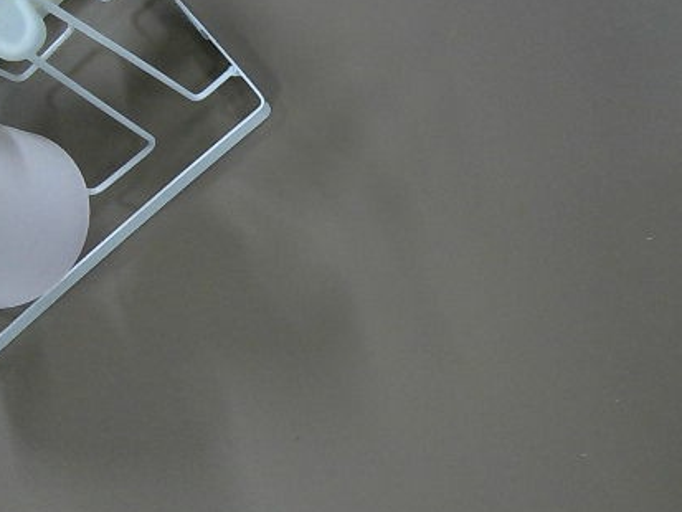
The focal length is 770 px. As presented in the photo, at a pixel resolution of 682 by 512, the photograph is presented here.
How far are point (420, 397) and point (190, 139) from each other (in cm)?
17.9

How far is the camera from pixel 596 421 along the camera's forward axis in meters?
0.364

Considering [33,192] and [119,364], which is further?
[119,364]

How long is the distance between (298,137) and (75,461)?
0.200m

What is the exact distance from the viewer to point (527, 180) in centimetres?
38.4

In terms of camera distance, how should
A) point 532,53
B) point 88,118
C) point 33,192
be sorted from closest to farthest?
point 33,192 → point 532,53 → point 88,118

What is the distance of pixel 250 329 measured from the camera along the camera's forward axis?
393mm

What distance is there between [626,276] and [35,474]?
0.313 m

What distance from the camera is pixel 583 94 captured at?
1.264 ft

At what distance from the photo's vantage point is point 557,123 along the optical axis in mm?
385

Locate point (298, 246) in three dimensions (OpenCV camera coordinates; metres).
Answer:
(-0.022, -0.005, 0.395)

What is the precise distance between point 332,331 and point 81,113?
0.590 feet

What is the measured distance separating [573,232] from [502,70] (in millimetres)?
91

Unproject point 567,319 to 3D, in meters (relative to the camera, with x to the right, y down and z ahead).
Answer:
(0.111, 0.031, 0.372)

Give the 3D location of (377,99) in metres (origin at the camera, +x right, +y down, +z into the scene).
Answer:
(0.019, -0.081, 0.399)

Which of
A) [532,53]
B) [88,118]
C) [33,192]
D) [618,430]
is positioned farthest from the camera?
[88,118]

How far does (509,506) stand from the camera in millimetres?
365

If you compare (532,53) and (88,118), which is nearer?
(532,53)

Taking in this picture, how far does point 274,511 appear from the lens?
0.380 meters

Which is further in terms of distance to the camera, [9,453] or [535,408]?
[9,453]

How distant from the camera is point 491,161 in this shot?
387 millimetres

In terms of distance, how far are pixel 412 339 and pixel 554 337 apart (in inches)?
2.74

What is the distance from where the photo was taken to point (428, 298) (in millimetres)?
383
